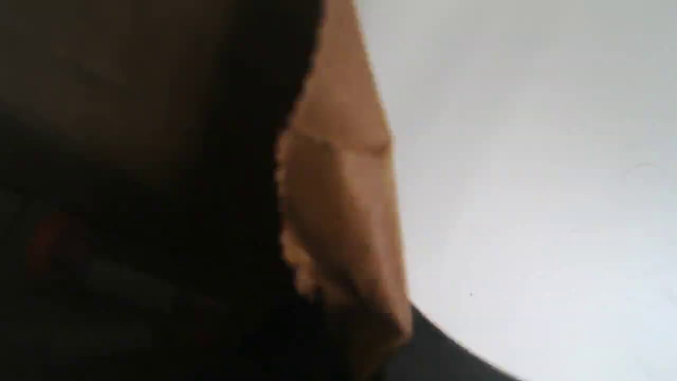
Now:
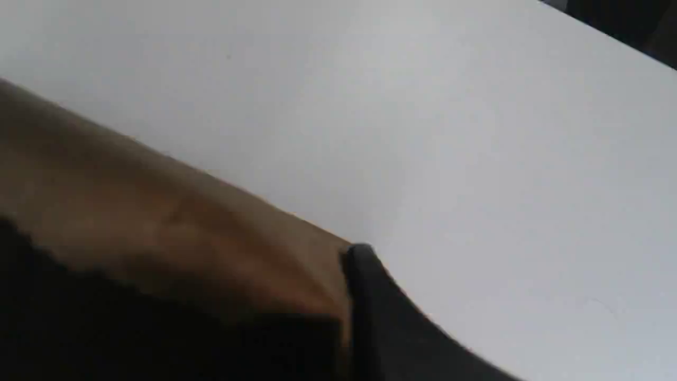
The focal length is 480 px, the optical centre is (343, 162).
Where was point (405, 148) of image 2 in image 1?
[373, 16]
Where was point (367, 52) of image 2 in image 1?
out of view
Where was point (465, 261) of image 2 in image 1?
[463, 147]
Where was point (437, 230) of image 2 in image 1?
[424, 115]
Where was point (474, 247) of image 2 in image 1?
[473, 129]
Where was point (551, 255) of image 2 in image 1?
[575, 123]
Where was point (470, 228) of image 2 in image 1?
[467, 105]
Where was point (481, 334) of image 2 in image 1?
[491, 232]
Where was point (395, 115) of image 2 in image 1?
out of view
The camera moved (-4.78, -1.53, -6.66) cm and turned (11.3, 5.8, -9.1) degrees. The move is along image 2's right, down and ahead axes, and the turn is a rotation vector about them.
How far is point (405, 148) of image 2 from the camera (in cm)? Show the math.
In image 1: (373, 16)
Lens distortion: small
Corrected for the turn = (373, 16) rotated by (-11.3, -5.8, 9.1) degrees = (339, 117)
Shift in x = 339 - 405 = -66 px
Pixels from centre = 339 - 343 = -4 px
Depth = (focal length * move right - pixels from centre * move ahead) / shift = (480 * (-4.78) - (-4) * (-6.66)) / (-66) = (-2294.4 - 26.64) / (-66) = -2321.04 / (-66) = 35.2 cm
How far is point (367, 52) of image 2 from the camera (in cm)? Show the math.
In image 1: out of view, so can't triangulate
Depth ~ 37.1 cm
